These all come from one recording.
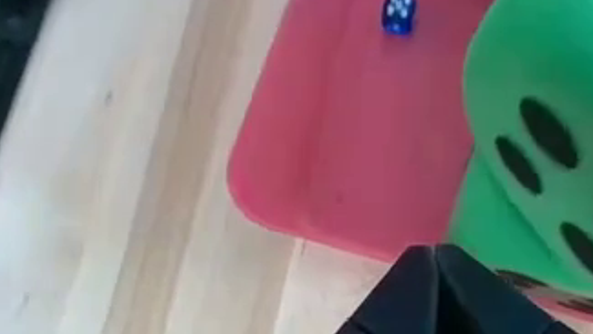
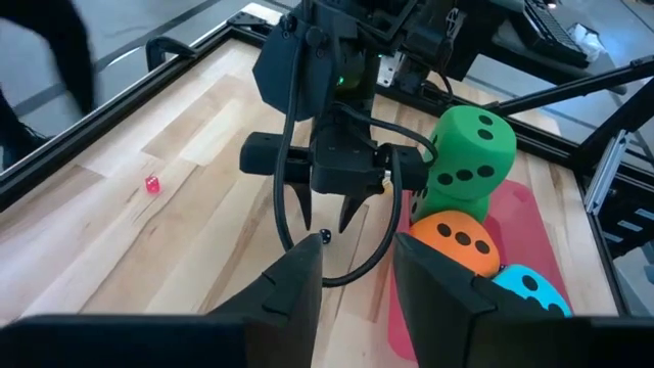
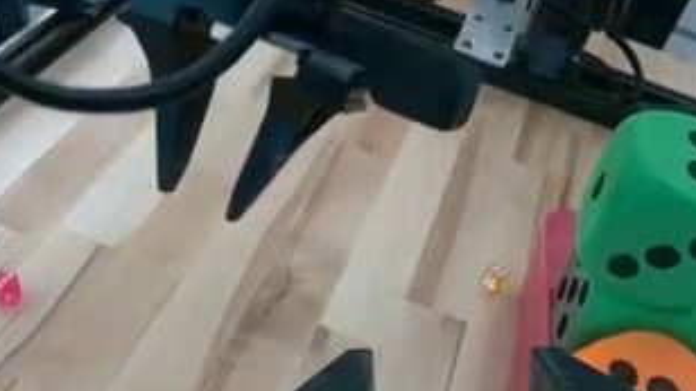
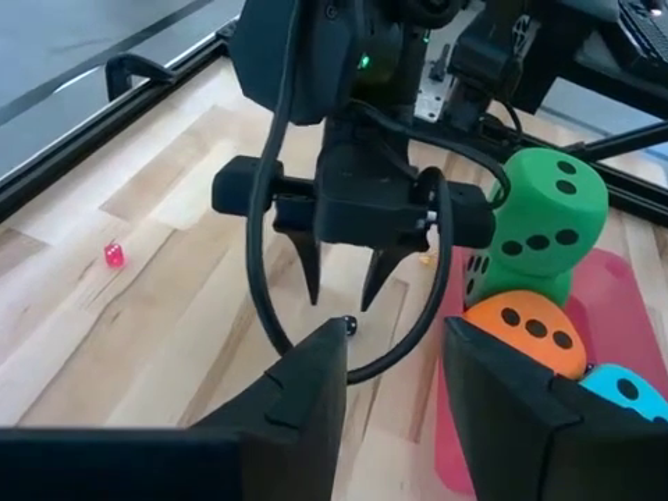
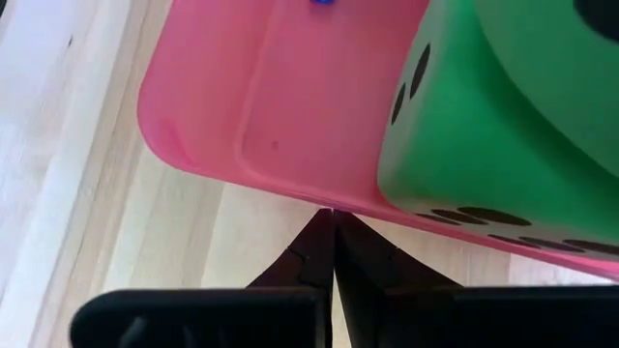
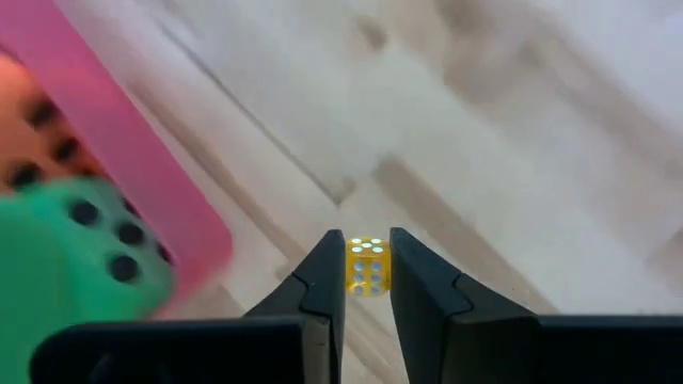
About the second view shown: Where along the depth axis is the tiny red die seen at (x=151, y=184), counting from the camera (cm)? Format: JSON {"result_cm": 39.4}
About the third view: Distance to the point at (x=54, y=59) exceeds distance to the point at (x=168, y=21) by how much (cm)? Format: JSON {"result_cm": 28.4}
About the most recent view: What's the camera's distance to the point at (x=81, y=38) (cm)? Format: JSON {"result_cm": 23.1}
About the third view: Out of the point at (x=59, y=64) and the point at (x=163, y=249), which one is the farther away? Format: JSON {"result": "point at (x=59, y=64)"}
